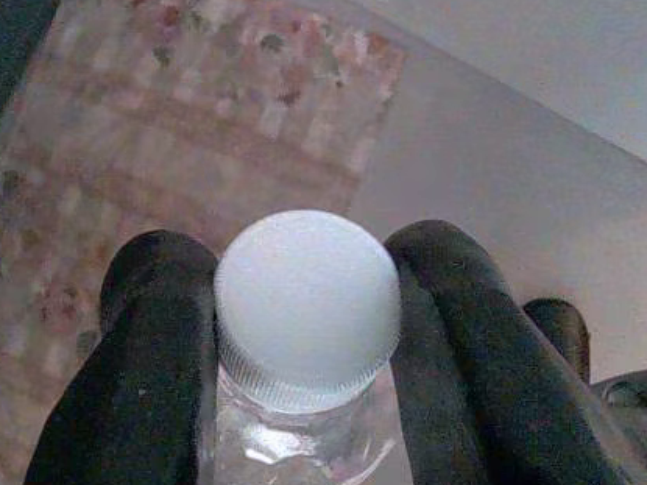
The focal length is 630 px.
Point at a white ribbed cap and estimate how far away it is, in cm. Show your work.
Pixel: (307, 286)
Endpoints: (307, 211), (307, 410)
Size in pixels = 410 - 211 = 199 px
True size ≈ 2.9 cm
Depth = focal length * true size / size in pixels = 630 * 2.9 / 199 = 9.2 cm
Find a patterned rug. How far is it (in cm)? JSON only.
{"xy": [197, 106], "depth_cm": 70.6}
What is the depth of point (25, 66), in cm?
74.9
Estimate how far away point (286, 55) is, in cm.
68.3
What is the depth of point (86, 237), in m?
0.737
